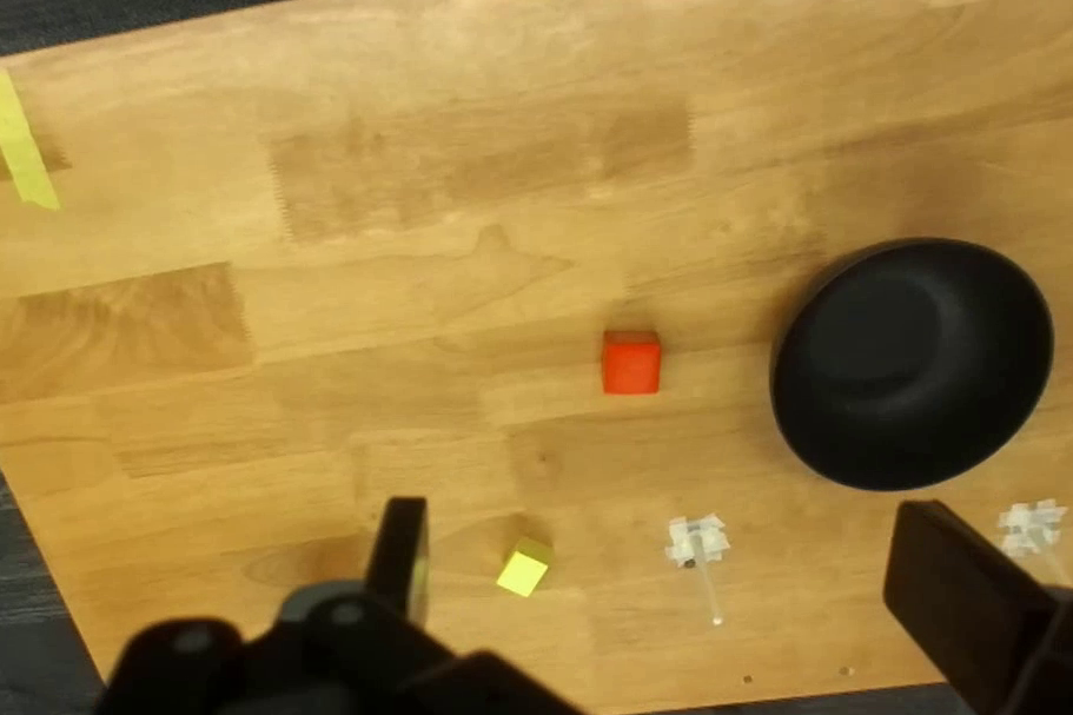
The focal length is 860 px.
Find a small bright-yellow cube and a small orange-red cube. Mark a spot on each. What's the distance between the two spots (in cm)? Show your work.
Small bright-yellow cube: pixel (524, 569), depth: about 66.7 cm
Small orange-red cube: pixel (631, 364), depth: about 58.3 cm
Offset across the image: about 16.7 cm
Depth offset = 66.7 - 58.3 = 8.4 cm
Straight-line distance = sqrt(offset across the image^2 + depth offset^2) = sqrt(16.7^2 + 8.4^2) = 18.7 cm
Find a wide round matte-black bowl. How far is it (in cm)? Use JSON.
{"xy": [914, 365], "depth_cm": 60.4}
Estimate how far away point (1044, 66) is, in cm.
52.0
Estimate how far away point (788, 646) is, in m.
0.721
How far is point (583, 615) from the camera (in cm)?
71.8
